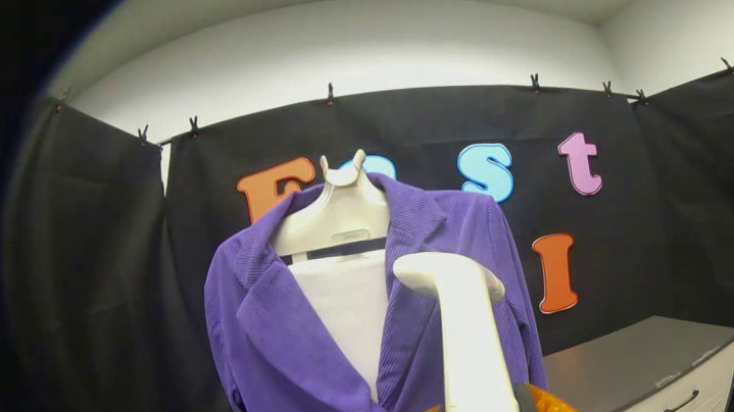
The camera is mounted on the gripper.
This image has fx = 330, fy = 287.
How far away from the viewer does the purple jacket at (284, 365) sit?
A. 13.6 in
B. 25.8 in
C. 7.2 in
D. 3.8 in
A.
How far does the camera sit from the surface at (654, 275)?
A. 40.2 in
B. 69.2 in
A.
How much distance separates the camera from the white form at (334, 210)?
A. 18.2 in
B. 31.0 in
A.
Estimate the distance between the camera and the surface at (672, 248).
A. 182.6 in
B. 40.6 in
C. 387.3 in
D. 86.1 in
B.
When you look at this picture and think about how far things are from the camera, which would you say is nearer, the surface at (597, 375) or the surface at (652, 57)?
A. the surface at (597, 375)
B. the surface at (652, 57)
A.
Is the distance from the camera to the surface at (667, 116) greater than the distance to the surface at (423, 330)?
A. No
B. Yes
B.
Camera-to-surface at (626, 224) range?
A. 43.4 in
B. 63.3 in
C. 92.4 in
A.
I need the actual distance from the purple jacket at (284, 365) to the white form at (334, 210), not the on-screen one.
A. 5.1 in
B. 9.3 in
B.
